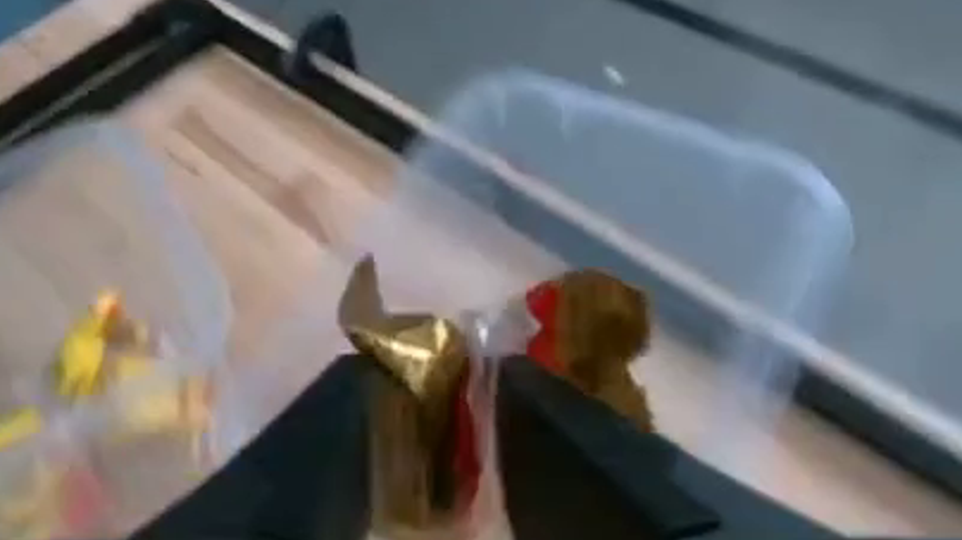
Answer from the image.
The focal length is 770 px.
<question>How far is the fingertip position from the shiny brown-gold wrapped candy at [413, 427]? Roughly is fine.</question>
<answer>1 centimetre</answer>
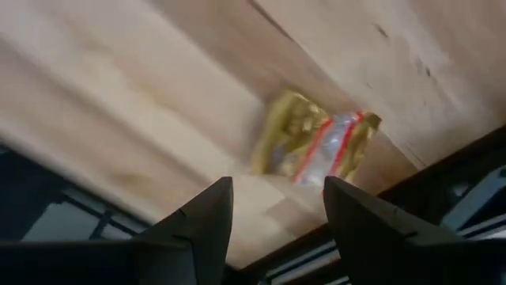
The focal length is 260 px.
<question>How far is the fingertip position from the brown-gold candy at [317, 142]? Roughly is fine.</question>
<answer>9 centimetres</answer>
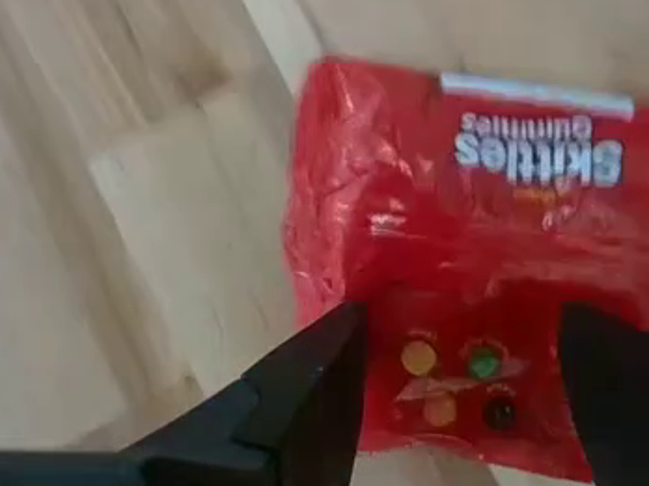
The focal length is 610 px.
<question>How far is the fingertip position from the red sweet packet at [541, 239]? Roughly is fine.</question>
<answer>2 centimetres</answer>
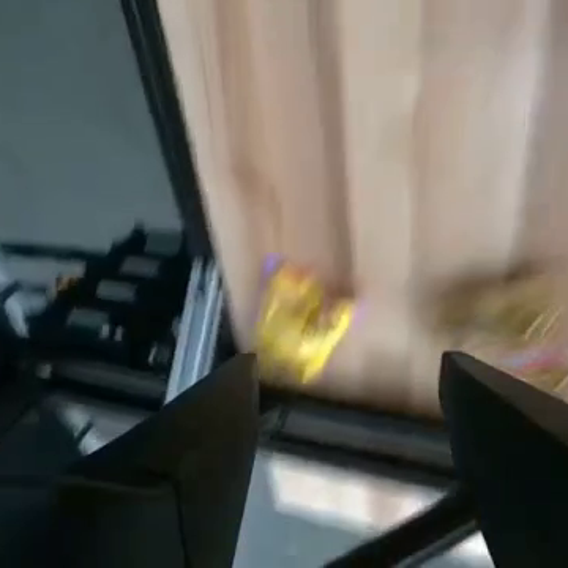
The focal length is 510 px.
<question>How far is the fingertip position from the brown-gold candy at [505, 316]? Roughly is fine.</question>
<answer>21 centimetres</answer>
